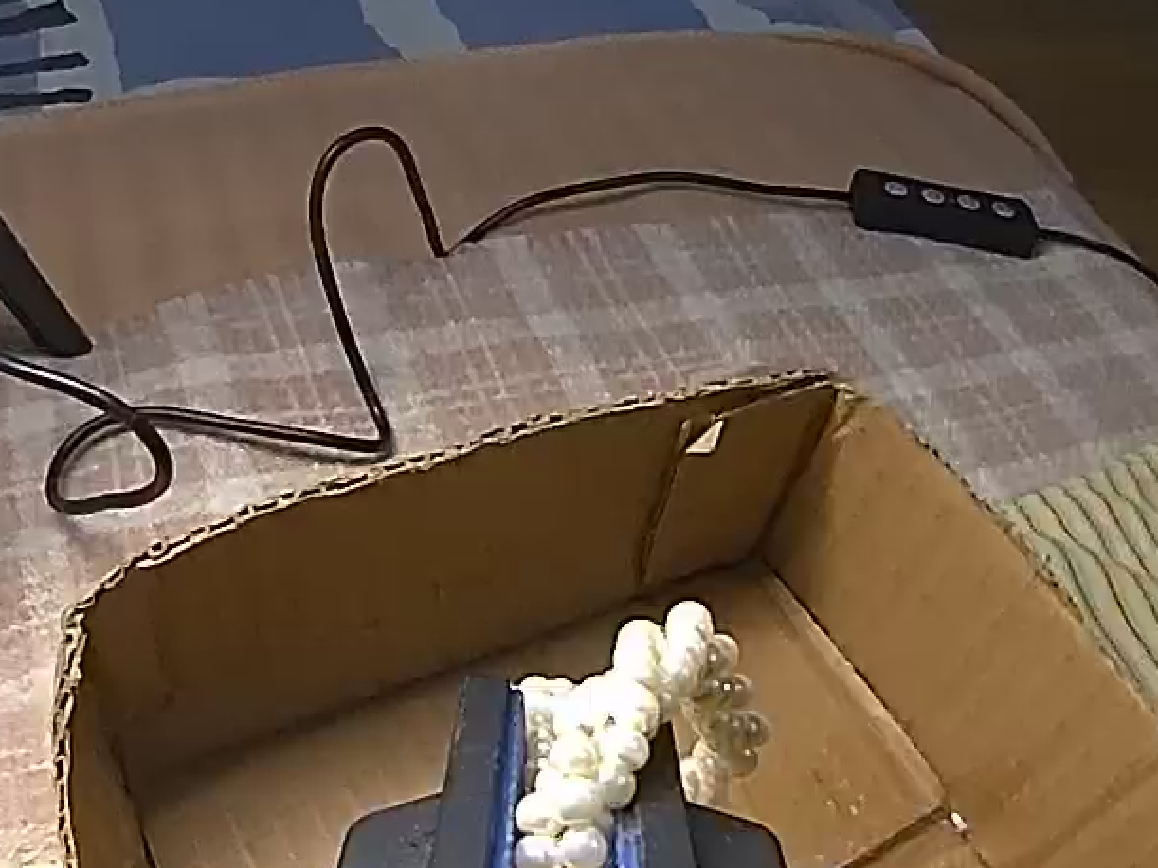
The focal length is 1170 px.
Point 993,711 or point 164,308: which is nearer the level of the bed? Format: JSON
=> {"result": "point 164,308"}
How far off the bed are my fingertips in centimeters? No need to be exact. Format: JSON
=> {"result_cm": 10}
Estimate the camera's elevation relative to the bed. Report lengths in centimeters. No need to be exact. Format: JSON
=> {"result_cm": 21}
